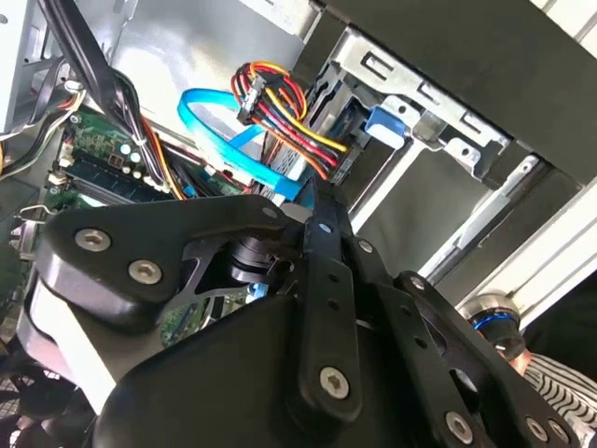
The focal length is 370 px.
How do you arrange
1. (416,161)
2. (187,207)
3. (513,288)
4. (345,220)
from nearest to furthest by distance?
(187,207), (345,220), (416,161), (513,288)

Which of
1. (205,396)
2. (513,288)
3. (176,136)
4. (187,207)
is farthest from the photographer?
(513,288)

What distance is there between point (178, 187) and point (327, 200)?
0.162 m

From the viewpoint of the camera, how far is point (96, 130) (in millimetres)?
294

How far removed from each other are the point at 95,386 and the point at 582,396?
81.3cm

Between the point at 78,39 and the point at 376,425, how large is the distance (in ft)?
0.624

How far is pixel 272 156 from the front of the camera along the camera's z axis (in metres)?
0.247

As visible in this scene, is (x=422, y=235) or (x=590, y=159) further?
(x=422, y=235)

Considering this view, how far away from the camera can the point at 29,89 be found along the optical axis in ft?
0.698

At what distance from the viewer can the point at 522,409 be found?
8.2cm

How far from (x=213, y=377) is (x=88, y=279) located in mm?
28

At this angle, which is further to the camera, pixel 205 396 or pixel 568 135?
pixel 568 135

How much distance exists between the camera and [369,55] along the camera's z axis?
5.11 inches

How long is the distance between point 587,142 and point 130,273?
0.168 m

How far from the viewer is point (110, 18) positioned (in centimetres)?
21.5

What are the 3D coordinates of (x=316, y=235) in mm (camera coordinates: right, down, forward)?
(6, 4, 112)

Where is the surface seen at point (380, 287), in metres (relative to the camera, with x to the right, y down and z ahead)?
(0.022, 0.018, 0.099)

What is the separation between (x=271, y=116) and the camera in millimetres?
158

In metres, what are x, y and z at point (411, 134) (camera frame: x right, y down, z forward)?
(0.049, -0.037, 0.158)

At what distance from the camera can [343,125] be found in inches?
6.59

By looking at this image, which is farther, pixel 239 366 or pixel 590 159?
pixel 590 159

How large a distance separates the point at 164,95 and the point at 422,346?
0.285 metres

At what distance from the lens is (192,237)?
87 millimetres
